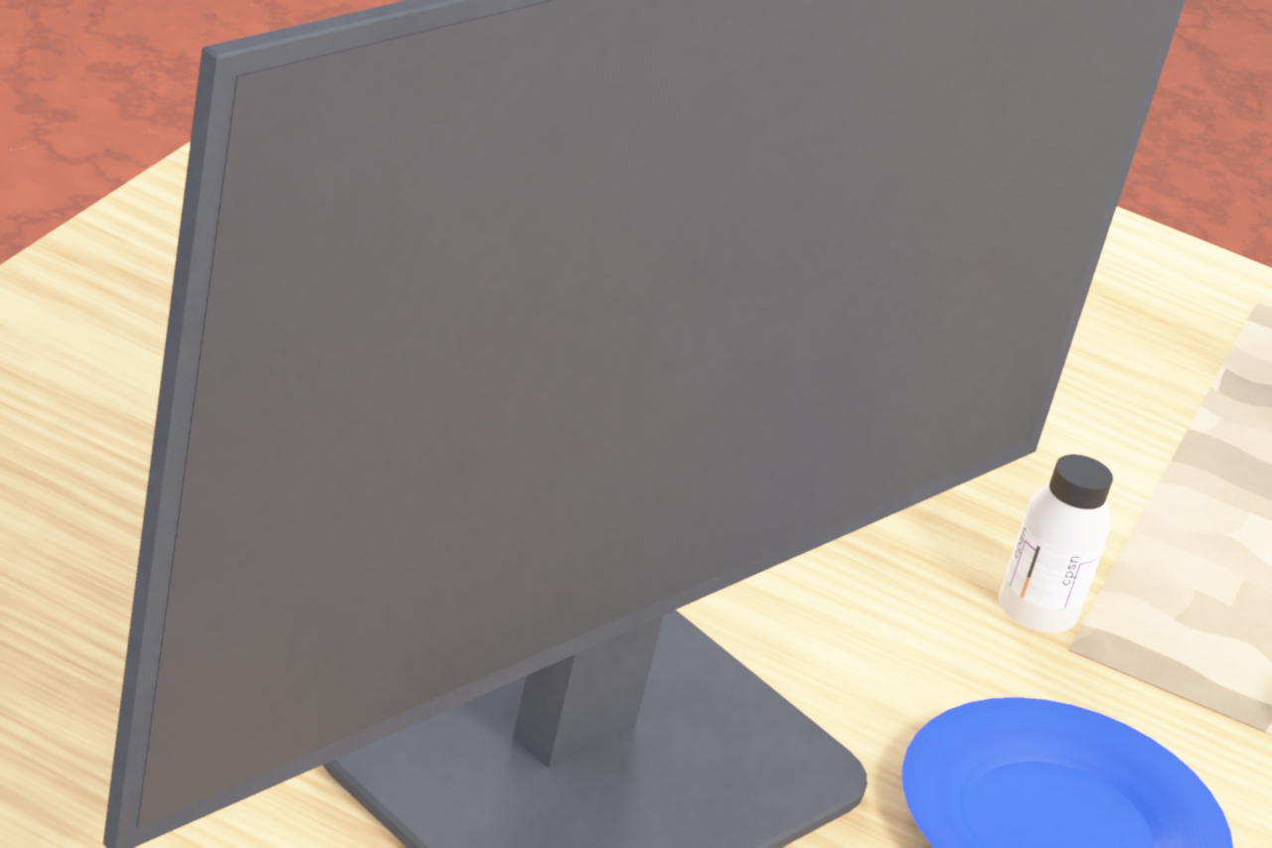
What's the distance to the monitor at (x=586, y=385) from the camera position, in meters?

Around 1.17 m.

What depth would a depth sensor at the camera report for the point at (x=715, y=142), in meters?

Somewhere near 1.14 m.

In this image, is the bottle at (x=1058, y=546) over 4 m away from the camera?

No

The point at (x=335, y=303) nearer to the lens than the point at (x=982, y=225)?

Yes

